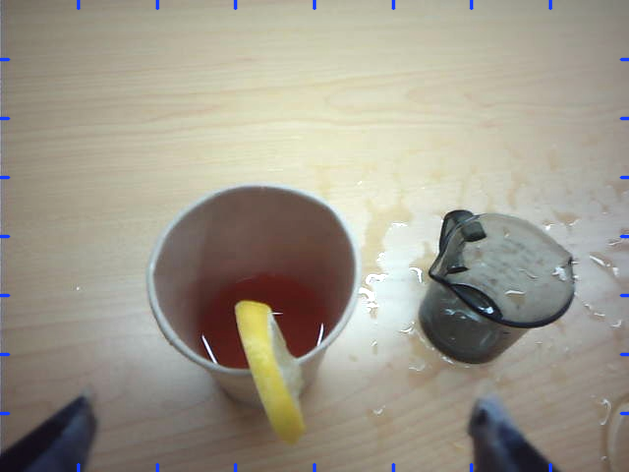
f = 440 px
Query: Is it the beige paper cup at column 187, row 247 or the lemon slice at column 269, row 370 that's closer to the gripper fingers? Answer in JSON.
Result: {"value": "lemon slice"}
